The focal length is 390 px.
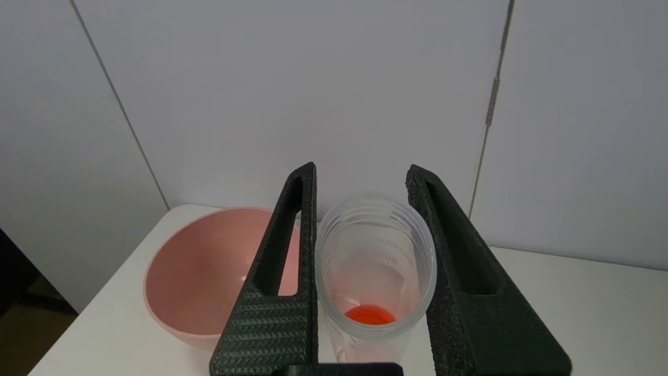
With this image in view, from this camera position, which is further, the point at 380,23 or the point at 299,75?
the point at 299,75

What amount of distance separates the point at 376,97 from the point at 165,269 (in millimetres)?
259

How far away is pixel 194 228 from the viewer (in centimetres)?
39.7

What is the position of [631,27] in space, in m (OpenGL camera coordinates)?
(0.214, 0.116, -0.276)

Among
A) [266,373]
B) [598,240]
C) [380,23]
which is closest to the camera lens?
[266,373]

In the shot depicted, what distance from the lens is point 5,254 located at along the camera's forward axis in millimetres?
850

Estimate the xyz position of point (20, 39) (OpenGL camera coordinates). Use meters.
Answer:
(-0.340, 0.162, -0.414)

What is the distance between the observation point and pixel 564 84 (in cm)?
31.3

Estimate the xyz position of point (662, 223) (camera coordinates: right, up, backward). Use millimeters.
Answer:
(316, -35, -369)

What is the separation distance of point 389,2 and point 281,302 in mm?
291

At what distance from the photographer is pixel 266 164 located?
44.9 centimetres

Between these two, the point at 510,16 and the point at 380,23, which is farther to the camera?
the point at 380,23

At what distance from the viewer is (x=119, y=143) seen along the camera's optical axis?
0.484 m

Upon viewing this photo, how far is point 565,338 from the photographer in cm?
35.2

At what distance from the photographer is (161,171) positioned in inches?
19.76

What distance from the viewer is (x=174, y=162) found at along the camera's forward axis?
1.586 feet

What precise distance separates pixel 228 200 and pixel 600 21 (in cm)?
42.6

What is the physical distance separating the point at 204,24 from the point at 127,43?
0.094m

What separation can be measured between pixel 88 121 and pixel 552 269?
566mm

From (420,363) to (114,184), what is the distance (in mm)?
467

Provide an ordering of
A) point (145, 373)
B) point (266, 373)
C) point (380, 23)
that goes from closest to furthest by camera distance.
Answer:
point (266, 373), point (380, 23), point (145, 373)

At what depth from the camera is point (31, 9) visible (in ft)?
1.269

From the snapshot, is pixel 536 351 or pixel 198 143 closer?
pixel 536 351
